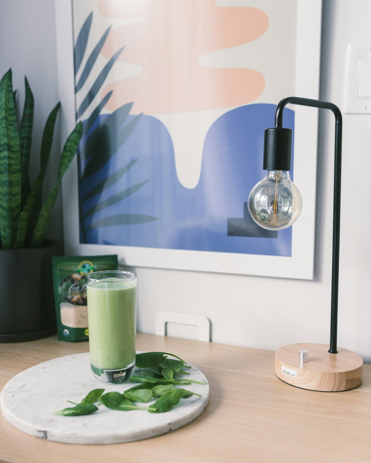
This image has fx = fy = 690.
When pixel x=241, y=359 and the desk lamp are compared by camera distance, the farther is pixel x=241, y=359.
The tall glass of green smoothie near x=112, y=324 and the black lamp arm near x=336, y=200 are 32.8 centimeters apart.
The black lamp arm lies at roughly 88.9 centimeters from the camera.
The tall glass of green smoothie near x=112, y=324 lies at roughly 83.8 centimeters from the camera.
